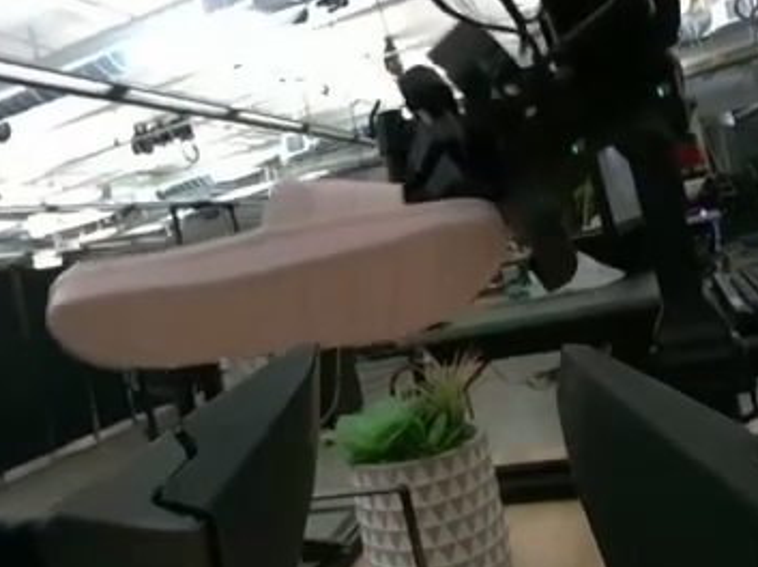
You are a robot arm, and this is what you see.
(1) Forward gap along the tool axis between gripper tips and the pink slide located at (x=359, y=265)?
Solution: 22.9cm
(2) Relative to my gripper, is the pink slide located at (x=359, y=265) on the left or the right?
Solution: left
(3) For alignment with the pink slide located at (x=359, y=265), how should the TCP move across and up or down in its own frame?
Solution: 2.0cm to the left, 7.0cm down
